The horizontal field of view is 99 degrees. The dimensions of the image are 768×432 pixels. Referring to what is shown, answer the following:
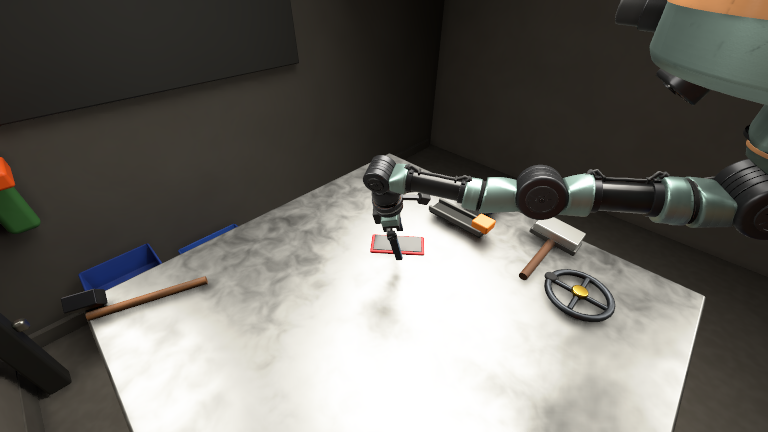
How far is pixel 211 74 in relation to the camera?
1593 mm

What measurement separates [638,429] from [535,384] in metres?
0.167

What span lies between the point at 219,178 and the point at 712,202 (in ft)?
6.578

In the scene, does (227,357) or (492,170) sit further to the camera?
(492,170)

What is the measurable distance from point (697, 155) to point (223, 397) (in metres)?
2.613

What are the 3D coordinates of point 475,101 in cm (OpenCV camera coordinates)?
(77.2, -96.6, 277.7)

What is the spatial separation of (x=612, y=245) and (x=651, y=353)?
1.782 metres

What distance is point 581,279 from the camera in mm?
827

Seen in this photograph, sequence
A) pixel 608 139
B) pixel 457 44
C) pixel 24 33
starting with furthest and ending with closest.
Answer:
pixel 457 44, pixel 608 139, pixel 24 33

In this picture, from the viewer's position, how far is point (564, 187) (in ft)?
1.766

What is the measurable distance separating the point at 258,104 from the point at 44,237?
113.6 cm

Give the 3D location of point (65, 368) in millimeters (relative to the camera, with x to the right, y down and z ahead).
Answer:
(-1416, 678, 1463)

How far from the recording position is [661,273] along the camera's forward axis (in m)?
1.981

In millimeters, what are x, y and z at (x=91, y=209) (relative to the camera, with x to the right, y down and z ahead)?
(-1337, -30, 1505)

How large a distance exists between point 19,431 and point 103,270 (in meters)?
0.670

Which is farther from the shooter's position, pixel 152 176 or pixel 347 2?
pixel 347 2

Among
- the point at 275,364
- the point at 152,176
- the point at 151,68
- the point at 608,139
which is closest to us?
the point at 275,364

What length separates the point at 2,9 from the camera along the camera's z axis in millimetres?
1069

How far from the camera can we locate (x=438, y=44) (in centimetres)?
275.7

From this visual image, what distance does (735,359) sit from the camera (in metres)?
1.556

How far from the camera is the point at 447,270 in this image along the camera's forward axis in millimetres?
848

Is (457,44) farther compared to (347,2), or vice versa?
(457,44)

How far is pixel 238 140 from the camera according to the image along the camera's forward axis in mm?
1866
